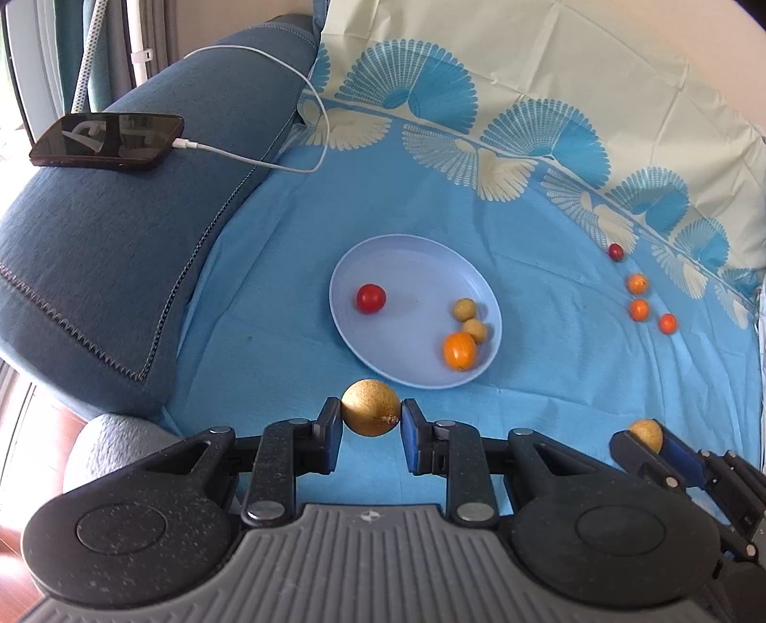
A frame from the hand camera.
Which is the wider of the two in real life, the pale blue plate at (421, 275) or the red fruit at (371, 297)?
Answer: The pale blue plate.
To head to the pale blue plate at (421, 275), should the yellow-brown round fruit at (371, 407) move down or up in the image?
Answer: Up.
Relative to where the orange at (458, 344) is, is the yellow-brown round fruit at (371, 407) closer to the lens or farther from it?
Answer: Closer.
